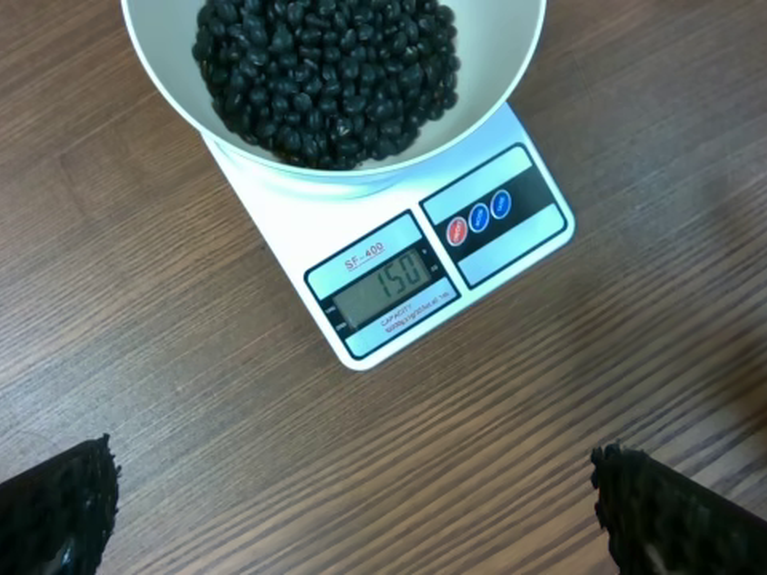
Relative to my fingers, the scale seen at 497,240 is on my right.
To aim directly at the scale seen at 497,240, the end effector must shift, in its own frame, down.
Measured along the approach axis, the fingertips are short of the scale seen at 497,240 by 0.20 m.
